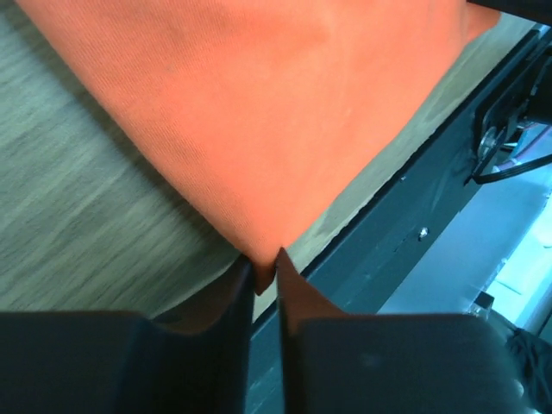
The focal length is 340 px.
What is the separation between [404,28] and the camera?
149 millimetres

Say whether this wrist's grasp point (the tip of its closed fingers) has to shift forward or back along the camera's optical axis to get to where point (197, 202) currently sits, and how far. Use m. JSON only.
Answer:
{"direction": "back", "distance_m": 0.032}

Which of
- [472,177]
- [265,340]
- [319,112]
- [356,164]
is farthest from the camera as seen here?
[472,177]

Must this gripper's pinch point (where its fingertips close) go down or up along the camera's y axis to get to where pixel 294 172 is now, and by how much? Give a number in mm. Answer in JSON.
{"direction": "up", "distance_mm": 35}

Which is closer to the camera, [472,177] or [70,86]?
[70,86]

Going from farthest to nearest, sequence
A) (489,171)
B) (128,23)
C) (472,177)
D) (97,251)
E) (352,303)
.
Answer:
(489,171) → (472,177) → (352,303) → (97,251) → (128,23)

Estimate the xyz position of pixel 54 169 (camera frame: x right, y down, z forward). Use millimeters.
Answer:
(-60, -11, 90)

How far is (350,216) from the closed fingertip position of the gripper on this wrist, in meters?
0.078

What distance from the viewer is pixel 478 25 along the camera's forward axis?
191 millimetres

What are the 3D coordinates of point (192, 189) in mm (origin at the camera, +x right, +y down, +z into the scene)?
(-28, -7, 112)

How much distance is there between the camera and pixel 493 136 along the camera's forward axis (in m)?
0.297

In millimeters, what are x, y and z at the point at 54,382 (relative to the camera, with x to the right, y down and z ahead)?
(-20, 15, 29)

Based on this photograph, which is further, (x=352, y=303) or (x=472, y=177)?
(x=472, y=177)

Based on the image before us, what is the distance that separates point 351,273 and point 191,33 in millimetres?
188

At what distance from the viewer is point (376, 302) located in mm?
295

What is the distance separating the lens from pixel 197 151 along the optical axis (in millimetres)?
107

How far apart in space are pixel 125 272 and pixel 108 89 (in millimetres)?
62

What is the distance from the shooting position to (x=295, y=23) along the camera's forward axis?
11.1 cm

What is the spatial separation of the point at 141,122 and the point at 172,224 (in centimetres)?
4.2

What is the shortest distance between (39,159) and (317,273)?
0.157 meters

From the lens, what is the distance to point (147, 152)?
0.327ft

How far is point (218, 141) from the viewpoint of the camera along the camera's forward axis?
0.113 m

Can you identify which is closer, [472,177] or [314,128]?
[314,128]

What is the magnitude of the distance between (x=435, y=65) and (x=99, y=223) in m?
0.179

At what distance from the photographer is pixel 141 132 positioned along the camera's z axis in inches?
3.74

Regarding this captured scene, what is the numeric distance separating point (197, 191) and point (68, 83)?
46 mm

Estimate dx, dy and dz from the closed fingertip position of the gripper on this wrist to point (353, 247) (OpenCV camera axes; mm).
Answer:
(56, 5, 74)
